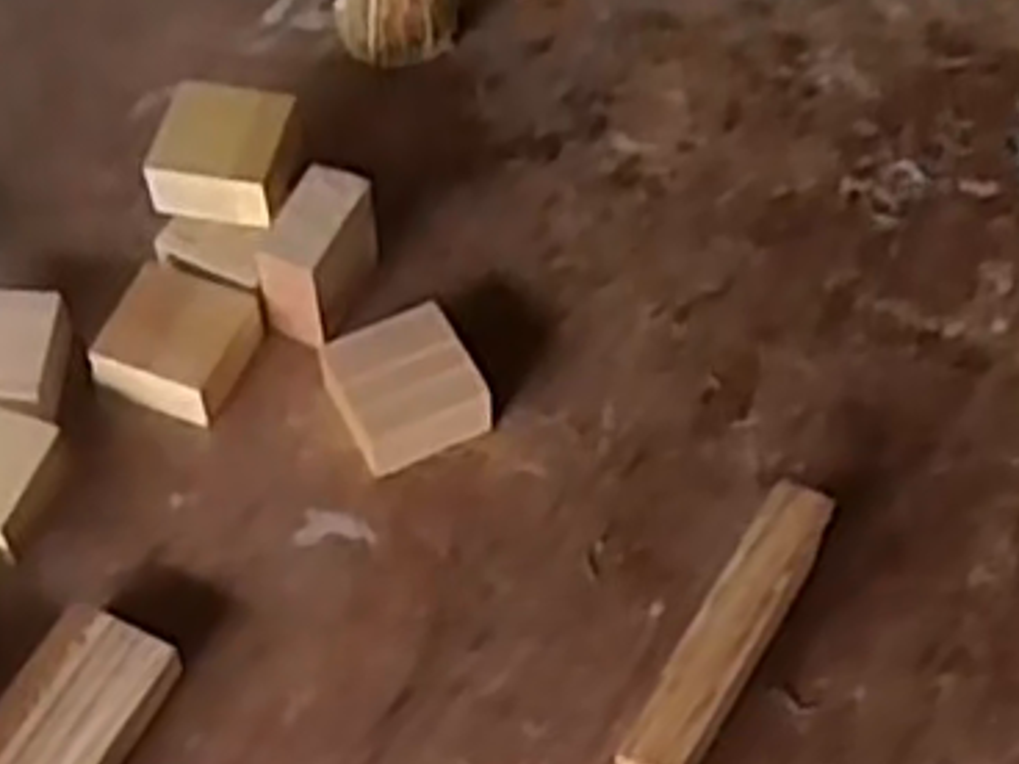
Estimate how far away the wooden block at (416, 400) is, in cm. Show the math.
Endpoints: (340, 417), (473, 359)
True size ≈ 6.9 cm
Size in the image = √((473 - 340)² + (417 - 359)²) = 145 px
Focal length ≈ 1590 px
Distance = focal length · true size / size in the image = 1590 · 6.9 / 145 = 75.7 cm
